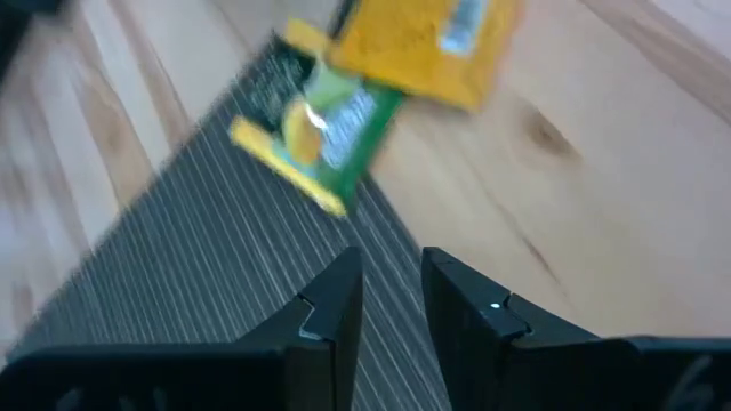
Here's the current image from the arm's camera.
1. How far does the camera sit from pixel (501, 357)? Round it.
0.06 metres
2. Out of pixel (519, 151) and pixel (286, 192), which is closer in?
pixel (519, 151)
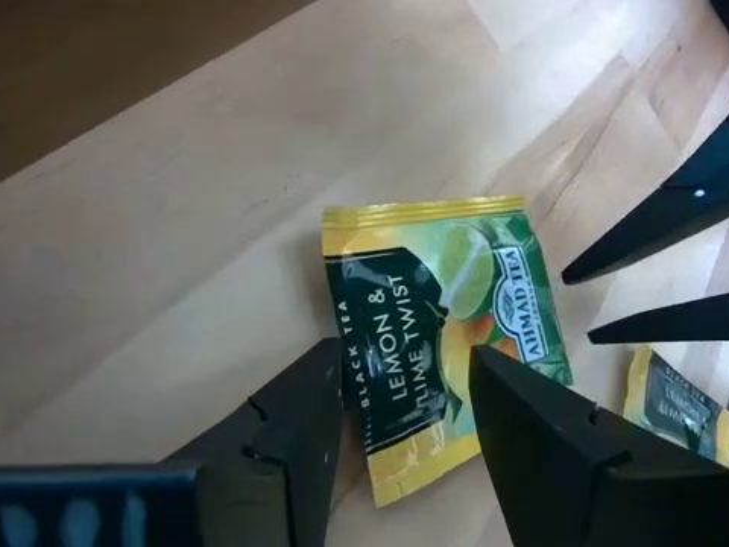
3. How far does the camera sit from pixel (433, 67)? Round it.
0.14 metres
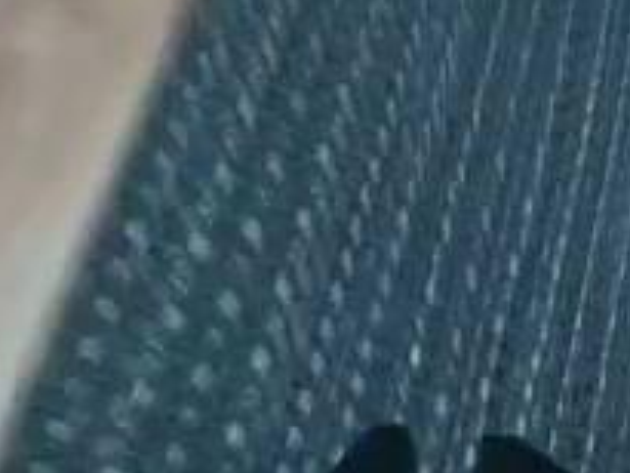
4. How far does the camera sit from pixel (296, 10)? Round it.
0.15 metres
